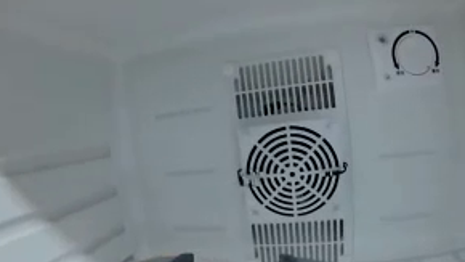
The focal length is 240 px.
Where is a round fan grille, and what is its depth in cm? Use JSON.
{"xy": [294, 169], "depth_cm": 20.7}
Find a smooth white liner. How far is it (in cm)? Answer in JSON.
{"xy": [15, 124], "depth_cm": 13.3}
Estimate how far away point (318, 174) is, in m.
0.20
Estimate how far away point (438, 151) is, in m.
0.18
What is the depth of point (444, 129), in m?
0.18
